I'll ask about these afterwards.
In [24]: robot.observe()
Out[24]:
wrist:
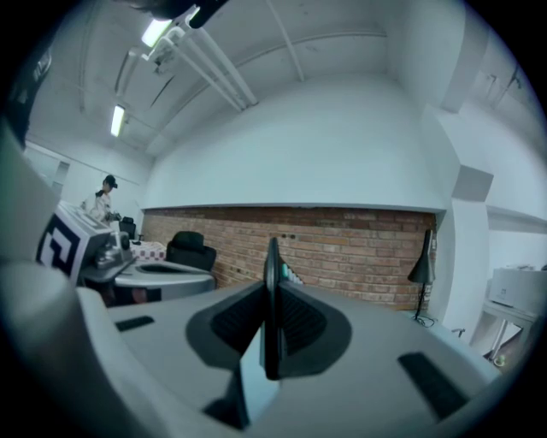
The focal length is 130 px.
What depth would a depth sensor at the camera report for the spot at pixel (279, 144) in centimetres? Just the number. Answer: 96.9
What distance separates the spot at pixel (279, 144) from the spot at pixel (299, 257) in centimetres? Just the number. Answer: 90.5
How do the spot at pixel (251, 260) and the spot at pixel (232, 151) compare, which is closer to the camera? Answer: spot at pixel (251, 260)
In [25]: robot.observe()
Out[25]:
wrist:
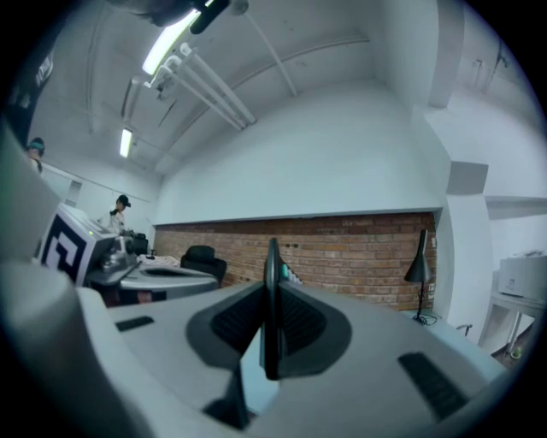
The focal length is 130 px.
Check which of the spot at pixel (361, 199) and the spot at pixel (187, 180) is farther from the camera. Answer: spot at pixel (187, 180)
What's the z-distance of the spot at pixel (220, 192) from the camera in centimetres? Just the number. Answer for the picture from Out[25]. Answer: 139.2
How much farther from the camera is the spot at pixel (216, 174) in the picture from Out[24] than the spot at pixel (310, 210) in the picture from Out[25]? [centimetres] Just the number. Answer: 37.8
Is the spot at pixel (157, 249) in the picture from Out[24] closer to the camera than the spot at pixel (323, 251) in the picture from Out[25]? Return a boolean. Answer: False
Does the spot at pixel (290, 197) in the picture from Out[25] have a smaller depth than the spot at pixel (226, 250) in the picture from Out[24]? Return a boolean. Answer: True
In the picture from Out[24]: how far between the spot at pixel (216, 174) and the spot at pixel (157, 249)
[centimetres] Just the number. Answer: 140.9
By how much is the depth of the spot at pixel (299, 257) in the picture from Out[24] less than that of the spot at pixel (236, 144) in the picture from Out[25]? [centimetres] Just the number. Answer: 66.5
